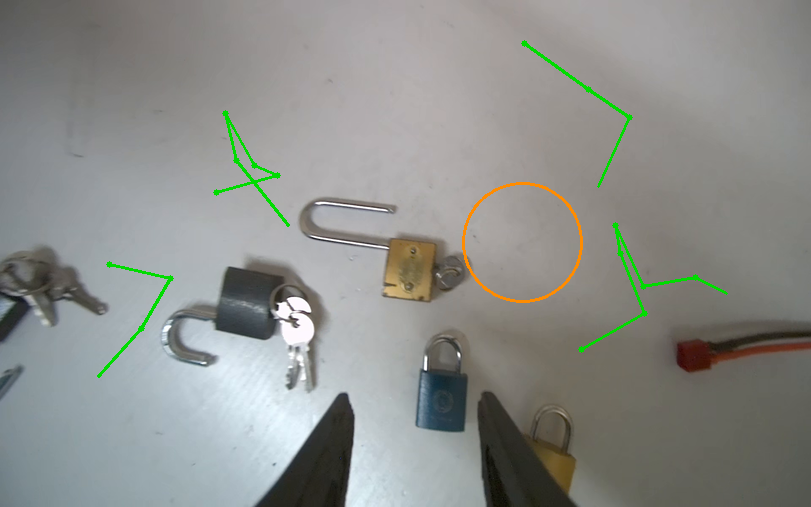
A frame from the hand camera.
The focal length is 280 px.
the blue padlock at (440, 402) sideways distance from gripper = Right: 14 millimetres
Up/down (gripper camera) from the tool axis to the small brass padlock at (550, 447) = Down
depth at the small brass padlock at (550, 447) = 138 millimetres
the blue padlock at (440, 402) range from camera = 140 millimetres
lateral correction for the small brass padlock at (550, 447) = Right
